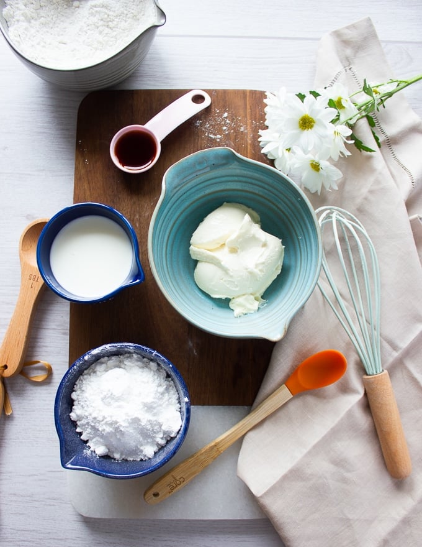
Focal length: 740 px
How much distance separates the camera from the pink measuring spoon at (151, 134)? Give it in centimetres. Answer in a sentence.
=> It's about 66.4 centimeters away.
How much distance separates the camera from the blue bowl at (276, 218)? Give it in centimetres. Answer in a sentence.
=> It's about 64.8 centimeters away.
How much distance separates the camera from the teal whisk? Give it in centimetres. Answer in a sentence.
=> It's about 65.5 centimeters away.
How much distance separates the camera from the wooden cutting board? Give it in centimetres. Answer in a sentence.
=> It's about 67.5 centimeters away.
